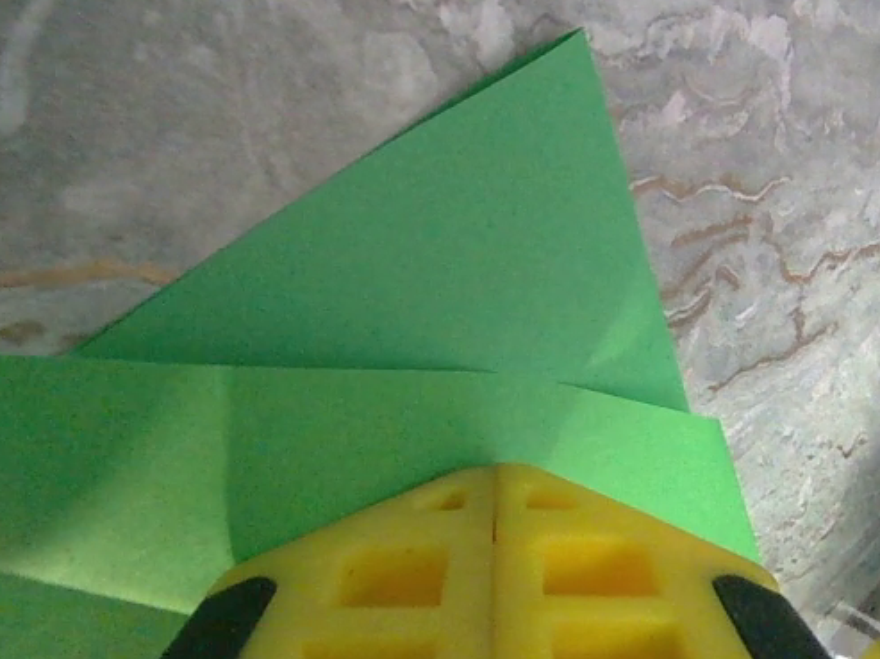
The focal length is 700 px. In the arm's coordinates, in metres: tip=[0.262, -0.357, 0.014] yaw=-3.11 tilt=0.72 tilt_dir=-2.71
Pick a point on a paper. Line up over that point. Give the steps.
Paper: at (479, 245)
Spot straight below the gripper: (481, 501)
Error right in the image ≈ -0.003 m
Error up in the image ≈ 0.036 m
Image right, in the arm's axes = (cos(yaw), sin(yaw)) = (cos(-3.11), sin(-3.11)) = (-1.000, -0.032)
Image up, in the arm's axes = (-sin(yaw), cos(yaw)) = (0.032, -1.000)
Move = error right × image right + error up × image up = -0.003 × (-1.000, -0.032) + 0.036 × (0.032, -1.000) = (0.004, -0.036) m
New position = tip + move = (0.262, -0.357) + (0.004, -0.036) = (0.266, -0.393) m
Distance to move = √(0.004² + (-0.036)²) = 0.036 m
Lined up before moving (within 0.02 m)? 0.036 ≥ 0.02, so no
